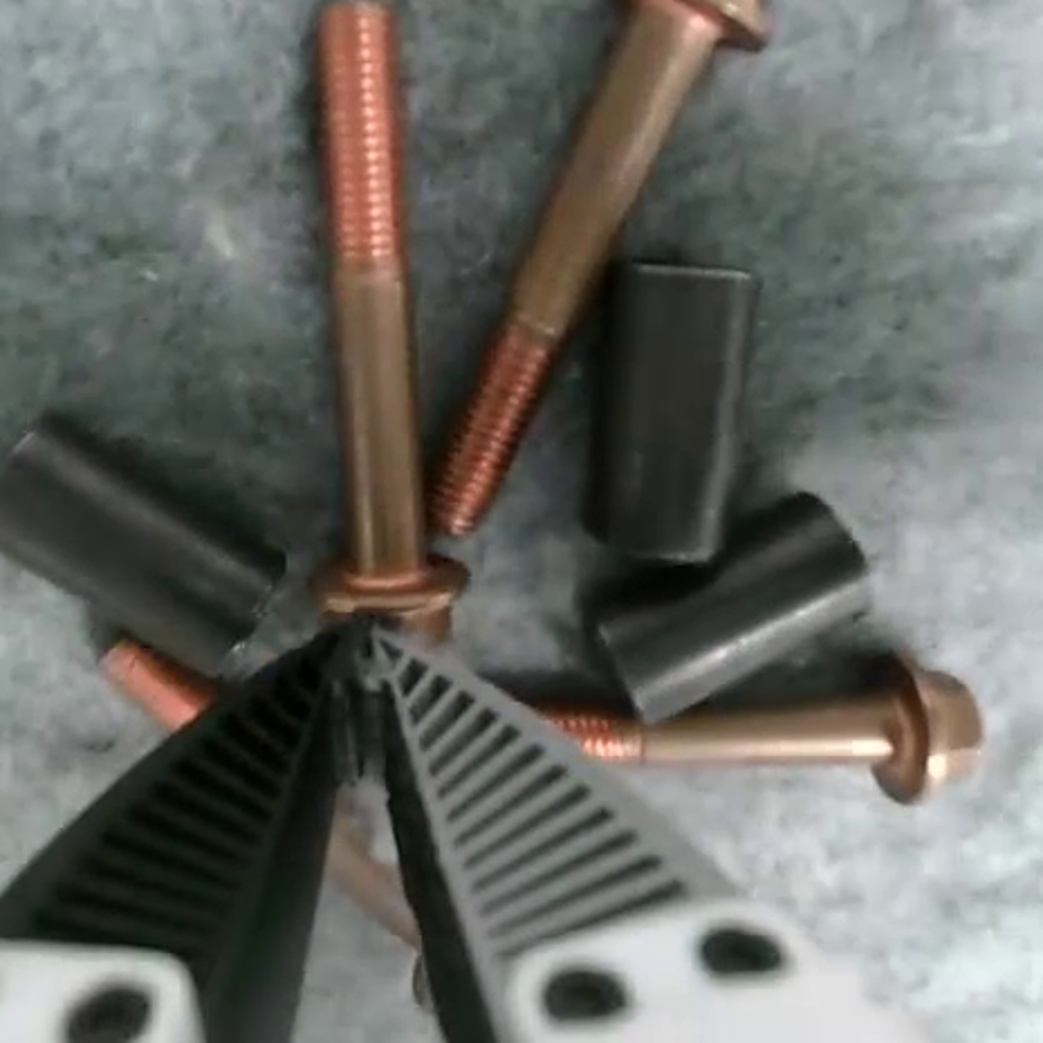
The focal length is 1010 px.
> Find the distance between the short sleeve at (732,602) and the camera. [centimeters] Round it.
13 cm.
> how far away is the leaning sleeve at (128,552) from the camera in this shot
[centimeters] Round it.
12 cm.
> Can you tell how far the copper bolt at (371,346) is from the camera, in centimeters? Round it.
12 cm.
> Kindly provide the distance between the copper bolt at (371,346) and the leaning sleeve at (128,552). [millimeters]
39 mm.
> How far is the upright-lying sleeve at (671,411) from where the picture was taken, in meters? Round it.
0.12 m.
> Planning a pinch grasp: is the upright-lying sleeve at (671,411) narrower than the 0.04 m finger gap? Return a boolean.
True
